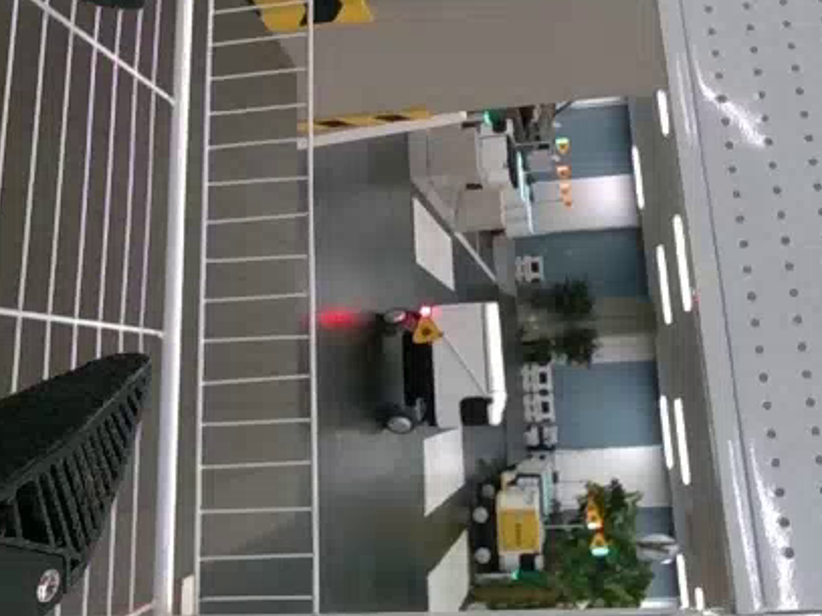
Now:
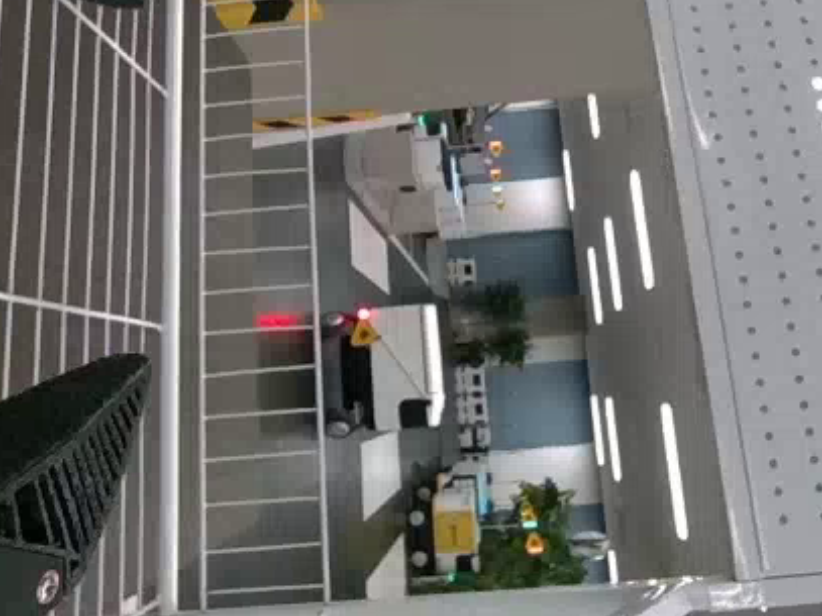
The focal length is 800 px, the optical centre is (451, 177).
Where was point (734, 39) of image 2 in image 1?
[816, 35]
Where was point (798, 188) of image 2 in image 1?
out of view
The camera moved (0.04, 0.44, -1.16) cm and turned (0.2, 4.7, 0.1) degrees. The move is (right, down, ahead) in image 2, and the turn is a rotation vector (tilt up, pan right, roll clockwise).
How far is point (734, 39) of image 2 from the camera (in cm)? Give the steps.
Match in image 1: (816, 35)
Lens distortion: small
Without the rotation = (816, 35) rotated by (-0.2, -4.7, -0.1) degrees = (739, 42)
Parallax in x = 739 - 734 = 5 px, too small to triangulate
Estimated depth ~ 55.9 cm
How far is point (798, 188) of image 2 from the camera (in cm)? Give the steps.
Match in image 1: out of view, so can't triangulate
Estimated depth ~ 52.8 cm
